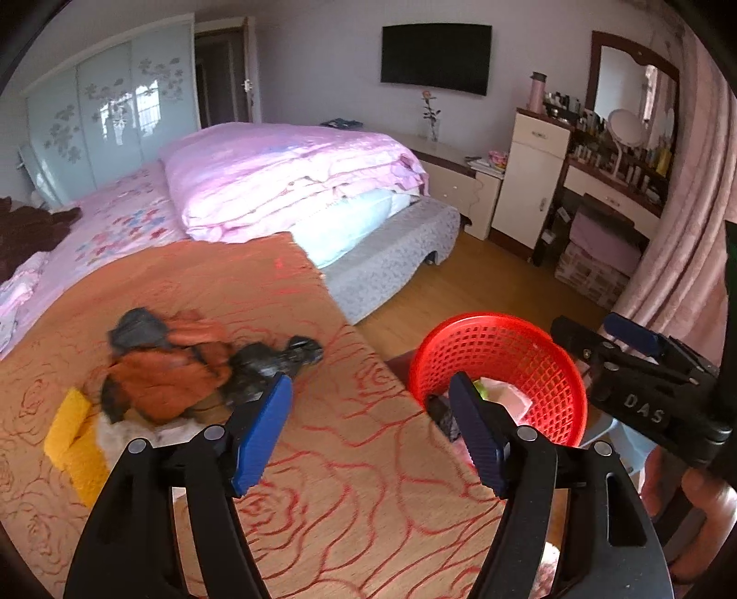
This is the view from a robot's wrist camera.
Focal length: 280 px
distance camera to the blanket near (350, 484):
0.152 meters
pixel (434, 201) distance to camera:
1.124 meters
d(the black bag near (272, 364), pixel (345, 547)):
0.125 meters
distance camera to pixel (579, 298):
1.177 meters
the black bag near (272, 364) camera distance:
0.174 meters
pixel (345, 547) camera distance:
0.121 meters
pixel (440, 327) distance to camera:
0.308 meters
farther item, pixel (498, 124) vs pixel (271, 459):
Pixel (498, 124)
